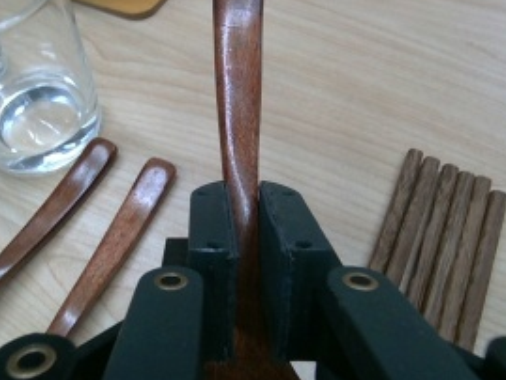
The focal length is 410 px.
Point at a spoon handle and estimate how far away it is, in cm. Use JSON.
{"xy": [151, 185], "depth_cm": 19.2}
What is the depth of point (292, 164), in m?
0.202
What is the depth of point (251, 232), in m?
0.096
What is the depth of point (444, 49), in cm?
23.9
